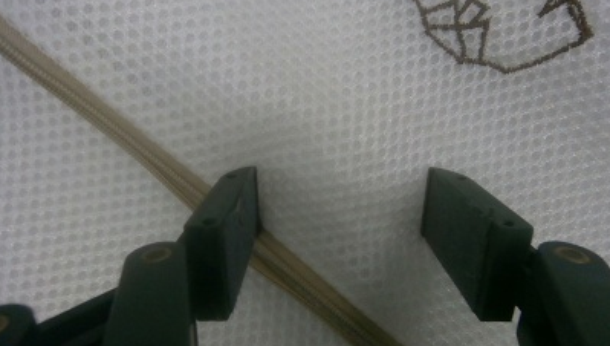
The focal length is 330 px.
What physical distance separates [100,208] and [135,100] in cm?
3.8

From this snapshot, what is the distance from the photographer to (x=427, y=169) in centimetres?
9.8

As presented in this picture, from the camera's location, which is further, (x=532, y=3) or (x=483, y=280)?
(x=532, y=3)

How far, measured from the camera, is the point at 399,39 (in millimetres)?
106

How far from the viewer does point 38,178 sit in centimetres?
11.4

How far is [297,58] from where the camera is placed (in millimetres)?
108

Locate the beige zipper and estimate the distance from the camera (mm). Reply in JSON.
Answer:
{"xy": [153, 158], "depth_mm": 113}

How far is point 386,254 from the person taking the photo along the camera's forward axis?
4.45 inches

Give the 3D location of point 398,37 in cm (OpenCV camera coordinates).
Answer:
(3.0, -4.4, 10.6)

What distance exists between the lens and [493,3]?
0.339 ft

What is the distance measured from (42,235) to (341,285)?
95mm

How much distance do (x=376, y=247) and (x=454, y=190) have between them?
1.64 inches

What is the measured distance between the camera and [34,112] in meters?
0.112

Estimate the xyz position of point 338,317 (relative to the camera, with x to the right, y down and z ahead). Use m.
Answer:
(0.012, 0.050, 0.115)

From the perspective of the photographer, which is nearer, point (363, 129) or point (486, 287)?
point (486, 287)

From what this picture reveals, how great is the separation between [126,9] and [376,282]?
123 mm

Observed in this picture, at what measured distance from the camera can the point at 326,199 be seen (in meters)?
0.112
